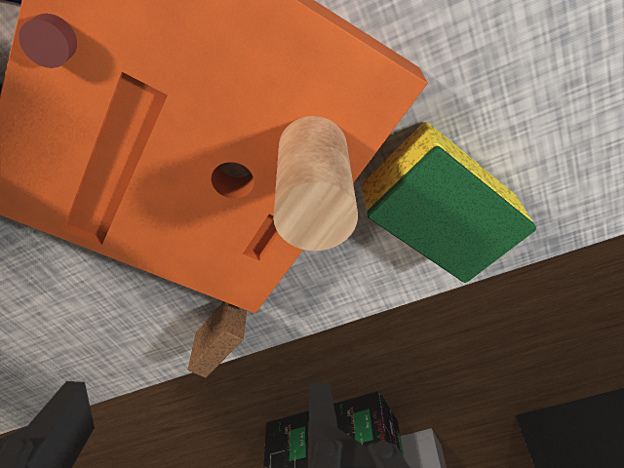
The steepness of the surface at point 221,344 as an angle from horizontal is 1 degree.
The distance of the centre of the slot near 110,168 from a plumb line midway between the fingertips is 3 in.
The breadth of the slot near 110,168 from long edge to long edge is 1 in.
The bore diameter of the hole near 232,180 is 1 in.
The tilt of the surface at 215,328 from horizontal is 90 degrees.
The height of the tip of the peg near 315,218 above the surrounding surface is 3 in.
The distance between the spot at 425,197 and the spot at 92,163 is 8 in.
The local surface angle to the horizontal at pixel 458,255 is 0 degrees.
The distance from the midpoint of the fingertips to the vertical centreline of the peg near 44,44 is 4 in.
